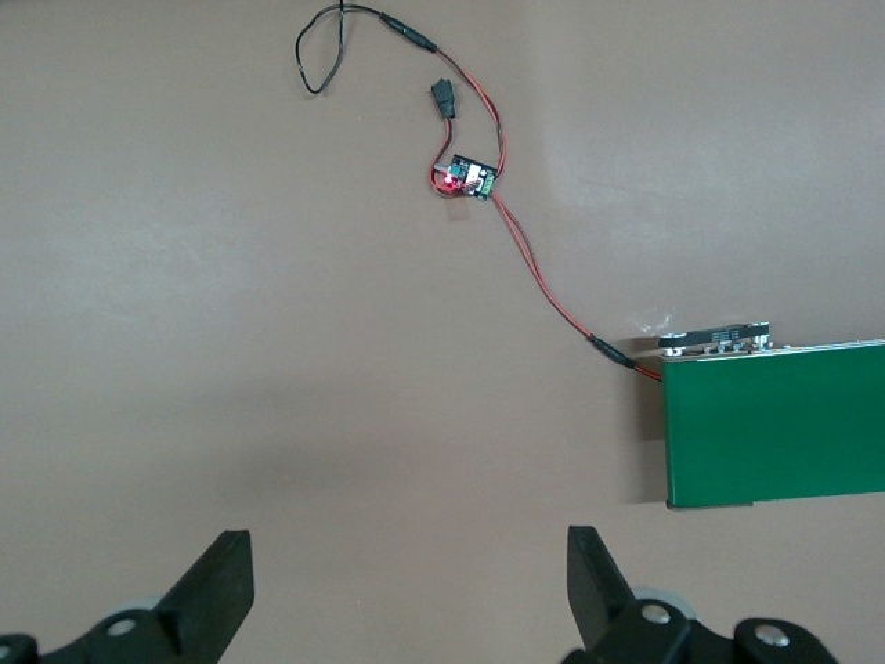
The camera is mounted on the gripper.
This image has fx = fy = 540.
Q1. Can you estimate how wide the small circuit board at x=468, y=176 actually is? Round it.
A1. 0.04 m

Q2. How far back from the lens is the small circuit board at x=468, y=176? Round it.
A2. 0.56 m

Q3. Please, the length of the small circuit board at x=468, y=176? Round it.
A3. 0.05 m

